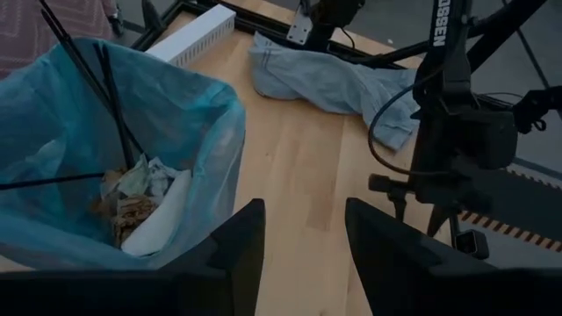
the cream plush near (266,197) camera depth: Cream plush not found
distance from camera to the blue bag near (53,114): 0.271 m
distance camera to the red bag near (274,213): Not in the image
